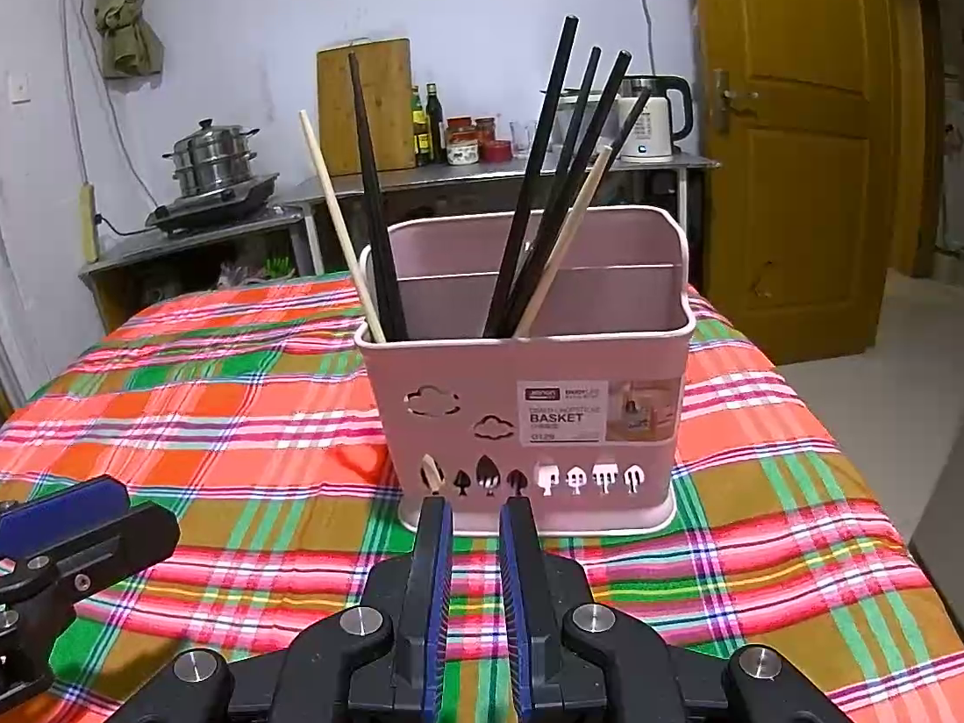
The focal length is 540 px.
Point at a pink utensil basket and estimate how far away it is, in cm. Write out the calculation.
Location: (574, 405)
Edge pixels: (368, 372), (684, 370)
Span in pixels = sqrt((684 - 368)**2 + (372 - 370)**2) = 316 px
Physical span ~ 13.5 cm
Depth = focal length * physical span / span in pixels = 540 * 13.5 / 316 = 23.1 cm
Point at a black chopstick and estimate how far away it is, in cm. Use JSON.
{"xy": [384, 271], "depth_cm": 24.9}
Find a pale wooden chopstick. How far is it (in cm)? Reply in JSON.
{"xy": [316, 156], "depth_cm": 23.1}
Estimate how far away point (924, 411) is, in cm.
133.9
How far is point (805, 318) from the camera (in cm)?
160.1
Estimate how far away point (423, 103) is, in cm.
156.4
